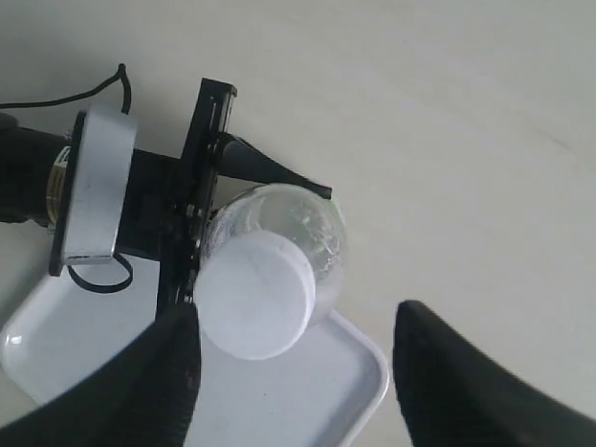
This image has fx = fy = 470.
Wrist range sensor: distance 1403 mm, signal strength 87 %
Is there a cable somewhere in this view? Yes, a black one.
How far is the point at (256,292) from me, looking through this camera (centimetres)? about 15.1 cm
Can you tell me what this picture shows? A black gripper arm with a pale grey box and a cable attached is next to a clear, rounded container with a round white end, above a white tray on a plain light surface, with two dark blurry shapes at the bottom edge.
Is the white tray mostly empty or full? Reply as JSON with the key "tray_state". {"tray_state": "mostly empty"}
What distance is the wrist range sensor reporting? 1403 mm
